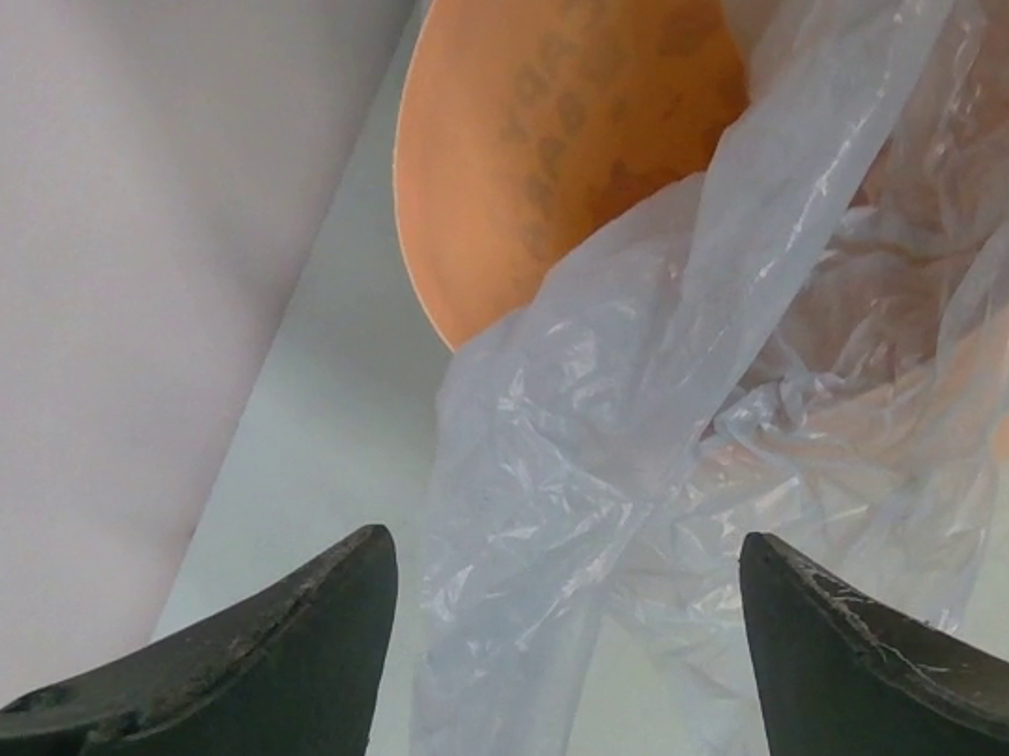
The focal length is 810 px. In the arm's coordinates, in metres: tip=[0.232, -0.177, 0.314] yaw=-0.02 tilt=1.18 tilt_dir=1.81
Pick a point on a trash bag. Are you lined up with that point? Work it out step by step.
Trash bag: pixel (759, 368)
Where the gripper would land if lowered vertically: (887, 601)
Gap right in the picture ≈ 0.022 m, after correcting for the viewing angle (in raw pixels, the point is left of the landing spot)
Gap up in the picture ≈ 0.047 m
Picture right, in the arm's axes = (cos(yaw), sin(yaw)) = (cos(-0.02), sin(-0.02)) = (1.000, -0.020)
Picture up, in the arm's axes = (-sin(yaw), cos(yaw)) = (0.020, 1.000)
Move = gap right × picture right + gap up × picture up = 0.022 × (1.000, -0.020) + 0.047 × (0.020, 1.000) = (0.023, 0.047) m
Target = tip + move = (0.232, -0.177) + (0.023, 0.047) = (0.255, -0.130) m
Length of the move = √(0.023² + 0.047²) = 0.052 m
Lined up (within 0.02 m)? 0.052 ≥ 0.02, so no
